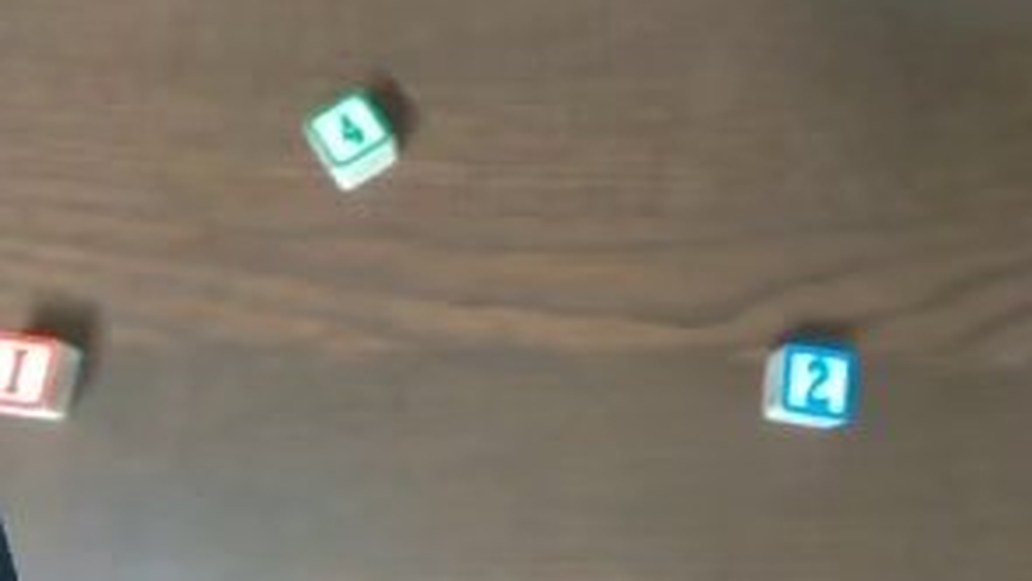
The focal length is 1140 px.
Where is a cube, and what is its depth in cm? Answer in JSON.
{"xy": [813, 369], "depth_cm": 48.4}
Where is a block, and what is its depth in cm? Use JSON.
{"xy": [26, 362], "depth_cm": 46.4}
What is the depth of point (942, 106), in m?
0.559
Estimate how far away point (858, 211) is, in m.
0.539
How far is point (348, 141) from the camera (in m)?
0.504
